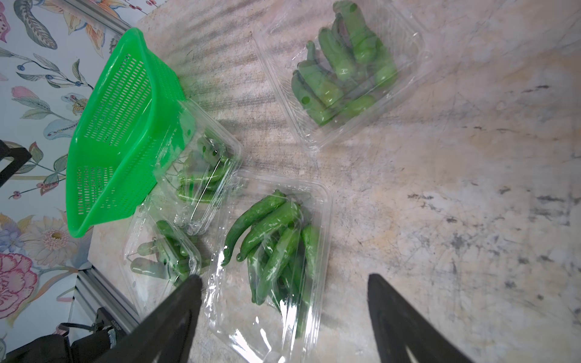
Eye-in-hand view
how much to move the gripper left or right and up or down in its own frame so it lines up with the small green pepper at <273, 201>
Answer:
left 1.4 cm / down 4.6 cm
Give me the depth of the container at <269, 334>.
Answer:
26.1 cm
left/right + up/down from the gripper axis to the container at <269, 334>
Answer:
left 1.9 cm / down 20.1 cm
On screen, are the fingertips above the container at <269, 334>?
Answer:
yes
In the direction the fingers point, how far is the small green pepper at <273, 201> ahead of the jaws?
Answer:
13.9 cm
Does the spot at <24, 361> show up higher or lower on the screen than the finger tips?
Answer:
lower
